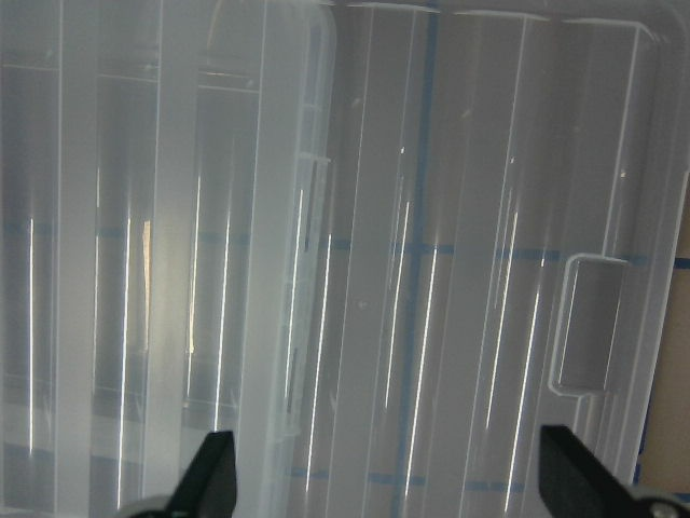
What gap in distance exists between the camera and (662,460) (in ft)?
1.648

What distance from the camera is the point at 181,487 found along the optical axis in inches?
4.49

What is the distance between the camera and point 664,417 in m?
0.496

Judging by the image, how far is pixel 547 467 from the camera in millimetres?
143

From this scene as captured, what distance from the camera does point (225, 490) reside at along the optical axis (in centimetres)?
13.7

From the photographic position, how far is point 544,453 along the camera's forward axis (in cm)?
14.3

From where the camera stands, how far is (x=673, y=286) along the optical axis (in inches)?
18.70

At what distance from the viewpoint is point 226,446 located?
142 millimetres

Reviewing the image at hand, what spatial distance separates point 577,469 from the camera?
12.3 centimetres
